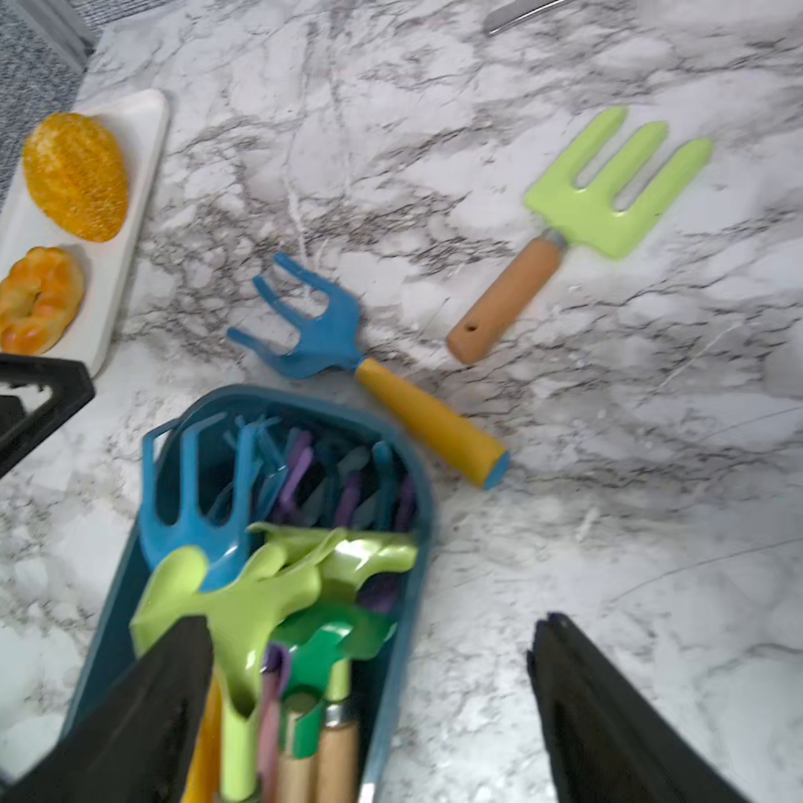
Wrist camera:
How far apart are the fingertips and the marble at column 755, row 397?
23.5 centimetres
